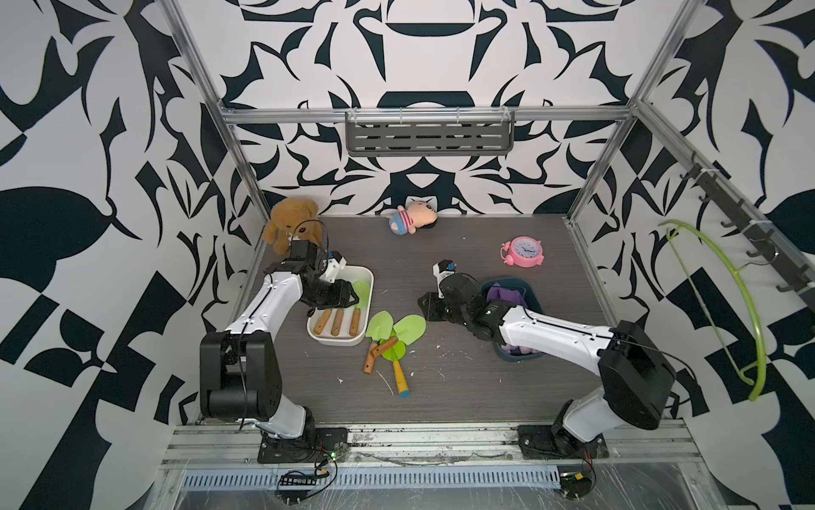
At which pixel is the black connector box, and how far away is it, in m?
(573, 483), 0.727 m
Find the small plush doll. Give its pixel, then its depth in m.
(420, 214), 1.134 m
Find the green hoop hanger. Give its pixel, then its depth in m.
(670, 231), 0.801 m
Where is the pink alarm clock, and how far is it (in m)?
(523, 250), 1.097 m
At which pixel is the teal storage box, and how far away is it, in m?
(532, 301), 0.958 m
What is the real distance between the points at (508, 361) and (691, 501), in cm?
45.7
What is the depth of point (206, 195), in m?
0.894
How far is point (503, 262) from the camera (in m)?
1.094
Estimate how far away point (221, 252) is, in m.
0.987
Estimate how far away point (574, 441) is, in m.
0.651
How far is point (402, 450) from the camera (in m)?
0.748
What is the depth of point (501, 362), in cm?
88.8
